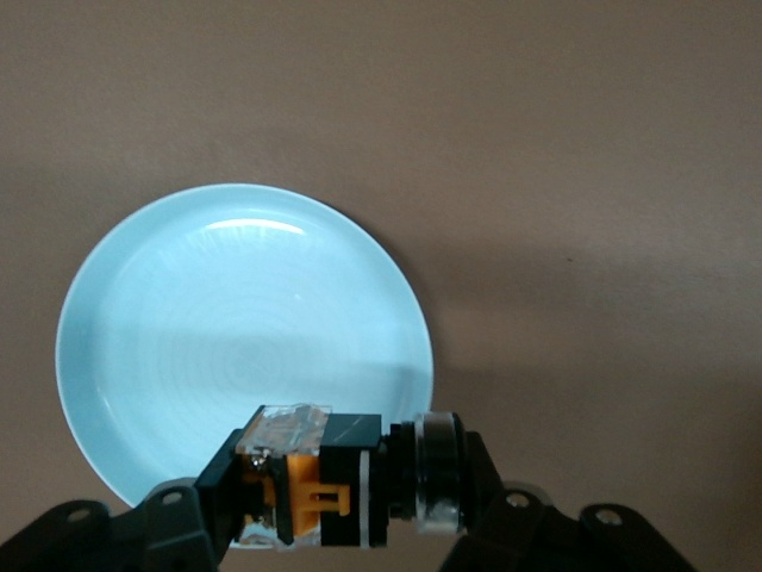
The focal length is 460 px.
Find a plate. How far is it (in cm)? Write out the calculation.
Location: (231, 298)
Opposite edges: (58, 380), (400, 272)
Apparent size = sqrt((400 - 58)^2 + (380 - 272)^2) = 359 px
Actual size: about 17.7 cm
Distance = focal length * actual size / apparent size = 460 * 17.7 / 359 = 22.7 cm
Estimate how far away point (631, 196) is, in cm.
23.4
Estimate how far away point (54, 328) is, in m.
0.242
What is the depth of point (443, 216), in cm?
23.5
